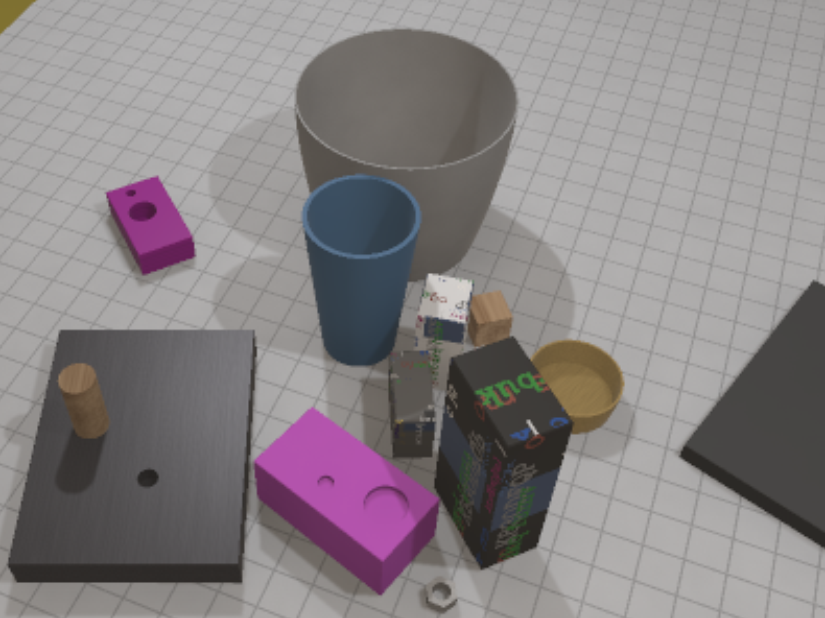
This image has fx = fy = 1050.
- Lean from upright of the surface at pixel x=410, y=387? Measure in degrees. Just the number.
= 90
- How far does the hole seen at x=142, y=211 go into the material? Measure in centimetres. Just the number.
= 1.5
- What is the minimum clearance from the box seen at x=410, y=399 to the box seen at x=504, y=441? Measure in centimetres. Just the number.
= 1.9
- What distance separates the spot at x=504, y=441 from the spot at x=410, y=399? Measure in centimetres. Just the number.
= 12.7
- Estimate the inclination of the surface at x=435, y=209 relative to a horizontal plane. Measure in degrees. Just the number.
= 84
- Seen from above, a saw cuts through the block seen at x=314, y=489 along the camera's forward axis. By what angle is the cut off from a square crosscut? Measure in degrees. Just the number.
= 38
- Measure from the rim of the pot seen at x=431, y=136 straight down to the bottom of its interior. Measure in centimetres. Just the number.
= 11.7
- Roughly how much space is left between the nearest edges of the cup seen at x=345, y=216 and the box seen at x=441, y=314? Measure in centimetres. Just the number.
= 1.0
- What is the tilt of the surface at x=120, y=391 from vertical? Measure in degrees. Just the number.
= 90
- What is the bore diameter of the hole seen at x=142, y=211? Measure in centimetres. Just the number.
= 2.0
